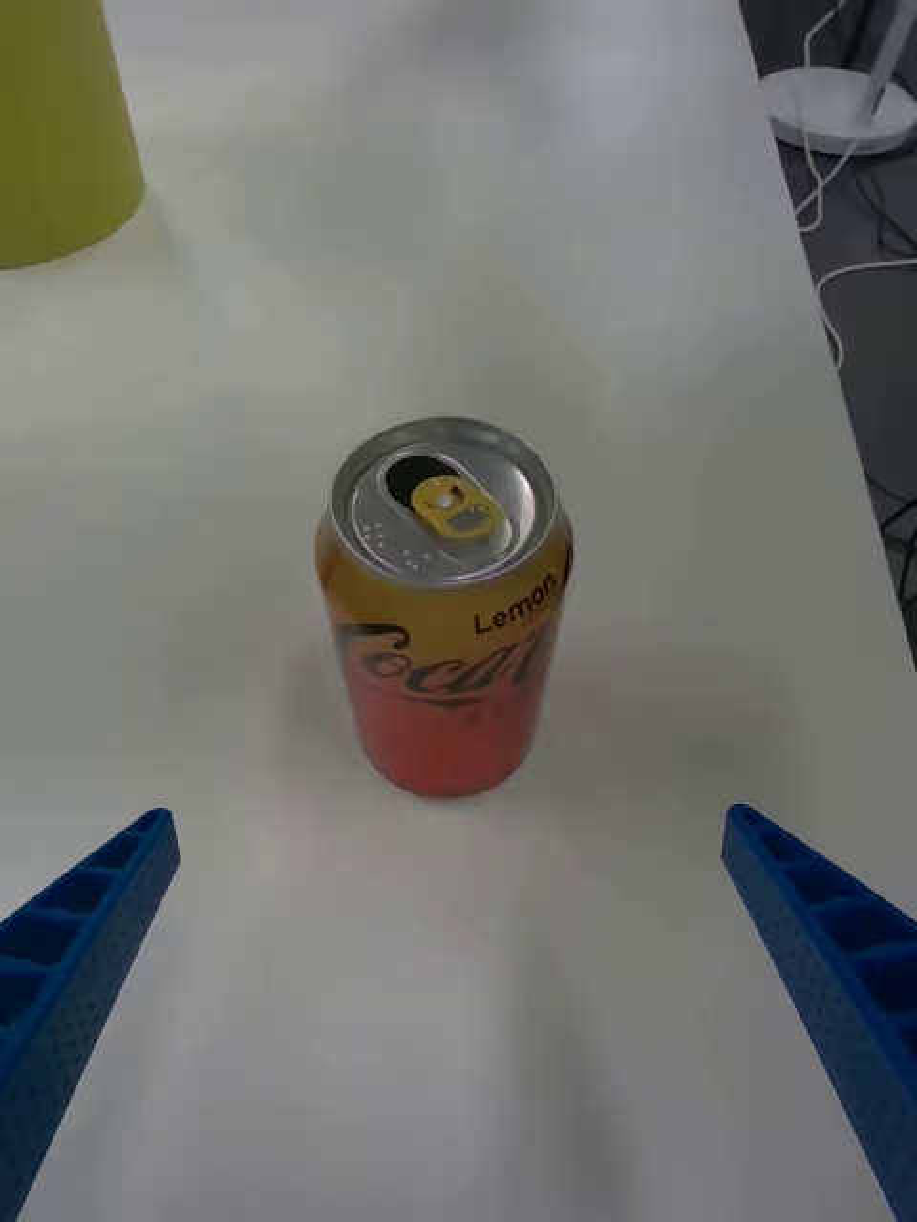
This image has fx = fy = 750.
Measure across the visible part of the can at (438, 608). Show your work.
Physical span ≈ 6.1 cm
Edges: (334, 633), (568, 577)
Span in the image = √((568 − 334)² + (633 − 577)²) = 241 px
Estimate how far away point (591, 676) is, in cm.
29.1
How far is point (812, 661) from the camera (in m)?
0.294
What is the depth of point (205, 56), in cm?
63.0
